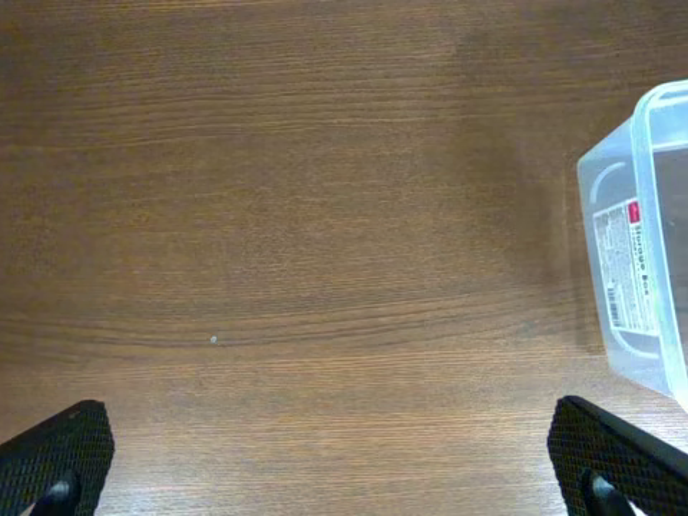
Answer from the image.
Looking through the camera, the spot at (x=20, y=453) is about 2.7 in away.
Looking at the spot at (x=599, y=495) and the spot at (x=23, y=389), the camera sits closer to the spot at (x=599, y=495).
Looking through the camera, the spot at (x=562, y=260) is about 14.0 in away.
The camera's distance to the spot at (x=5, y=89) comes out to 14.8 in.
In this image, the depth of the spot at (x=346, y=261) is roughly 14.2 in.
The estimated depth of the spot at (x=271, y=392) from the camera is 14.1 in.
